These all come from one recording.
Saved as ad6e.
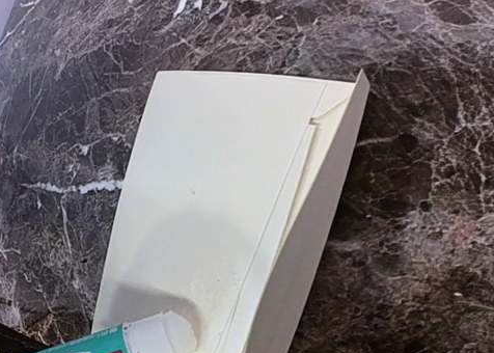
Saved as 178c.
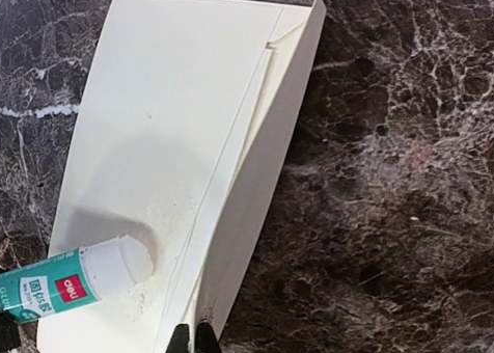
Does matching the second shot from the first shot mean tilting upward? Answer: no
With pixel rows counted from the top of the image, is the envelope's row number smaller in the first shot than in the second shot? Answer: no
